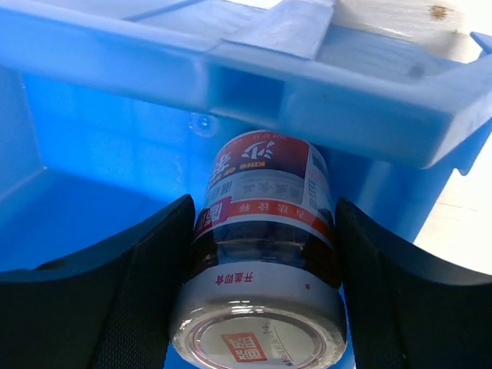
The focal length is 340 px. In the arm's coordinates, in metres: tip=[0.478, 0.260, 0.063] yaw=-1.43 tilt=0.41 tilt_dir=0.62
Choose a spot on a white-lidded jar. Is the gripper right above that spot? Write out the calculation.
White-lidded jar: at (260, 304)
Going straight down, the gripper lands at: (265, 202)
Gap right in the image ≈ 0.013 m
Gap up in the image ≈ 0.010 m (measured in the arm's xy plane; from this camera angle, the point appears below the landing spot)
Image right, in the arm's axes = (cos(yaw), sin(yaw)) = (cos(-1.43), sin(-1.43)) = (0.140, -0.990)
Image up, in the arm's axes = (-sin(yaw), cos(yaw)) = (0.990, 0.140)
Move = gap right × image right + gap up × image up = 0.013 × (0.140, -0.990) + 0.010 × (0.990, 0.140) = (0.012, -0.011) m
New position = tip + move = (0.478, 0.260) + (0.012, -0.011) = (0.490, 0.249) m
Length of the move = √(0.012² + (-0.011)²) = 0.016 m
Lined up (within 0.02 m)? 0.016 < 0.02, so yes
